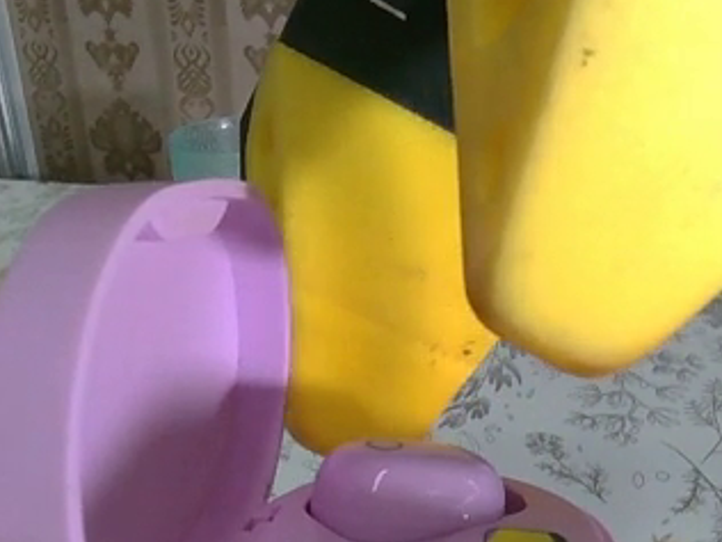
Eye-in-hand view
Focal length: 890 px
* **the spot at <145, 440> camera depth:** 3.4 inches.
* **farther from lens, the spot at <599, 76> or the spot at <325, 348>:** The spot at <325, 348>.
* **measured depth of the spot at <560, 158>:** 2.6 inches.
* **more distant: the spot at <183, 62> or the spot at <238, 417>:** The spot at <183, 62>.
* **the spot at <174, 444> distance from lens:** 3.7 inches.
